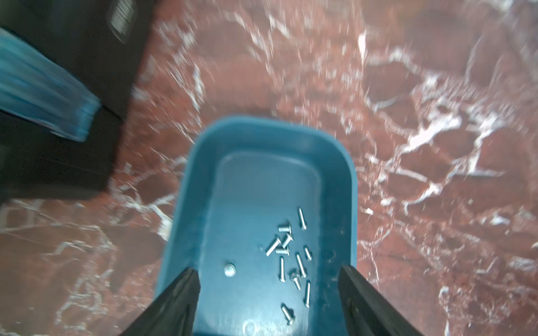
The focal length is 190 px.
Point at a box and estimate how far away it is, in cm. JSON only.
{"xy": [271, 125], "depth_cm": 19.1}
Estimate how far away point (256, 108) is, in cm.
26.6
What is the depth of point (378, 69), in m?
0.29
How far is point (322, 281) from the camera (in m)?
0.21
